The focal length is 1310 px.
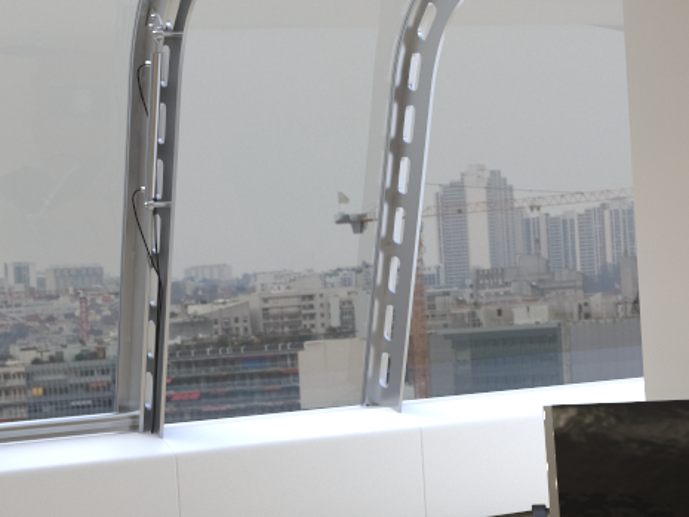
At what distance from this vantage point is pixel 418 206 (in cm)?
759

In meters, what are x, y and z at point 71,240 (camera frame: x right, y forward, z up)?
(-1.45, 6.90, 0.10)

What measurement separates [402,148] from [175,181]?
1.54 meters

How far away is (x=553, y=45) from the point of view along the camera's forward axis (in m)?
8.14

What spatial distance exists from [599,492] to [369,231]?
324cm

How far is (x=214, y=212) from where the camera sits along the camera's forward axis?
729 cm

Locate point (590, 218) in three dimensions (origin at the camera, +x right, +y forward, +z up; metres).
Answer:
(1.56, 8.64, 0.25)

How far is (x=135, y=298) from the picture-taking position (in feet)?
23.2

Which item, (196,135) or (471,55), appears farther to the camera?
(471,55)

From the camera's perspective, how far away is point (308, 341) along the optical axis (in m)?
7.79

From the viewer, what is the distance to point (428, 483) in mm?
7683

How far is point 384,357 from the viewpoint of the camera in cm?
800

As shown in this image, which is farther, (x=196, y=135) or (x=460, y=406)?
(x=460, y=406)

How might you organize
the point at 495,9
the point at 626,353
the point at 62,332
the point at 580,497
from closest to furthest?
the point at 580,497 → the point at 62,332 → the point at 495,9 → the point at 626,353

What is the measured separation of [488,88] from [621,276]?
1.73 metres

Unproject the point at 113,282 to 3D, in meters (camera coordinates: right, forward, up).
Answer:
(-1.26, 7.08, -0.13)

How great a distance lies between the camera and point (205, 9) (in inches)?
272

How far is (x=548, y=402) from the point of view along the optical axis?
27.3 ft

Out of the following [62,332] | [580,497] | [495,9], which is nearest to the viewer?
[580,497]

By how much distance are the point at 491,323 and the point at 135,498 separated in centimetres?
274

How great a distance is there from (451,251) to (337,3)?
1.76 metres

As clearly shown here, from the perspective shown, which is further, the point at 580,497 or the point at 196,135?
the point at 196,135

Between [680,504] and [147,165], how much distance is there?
3225 mm
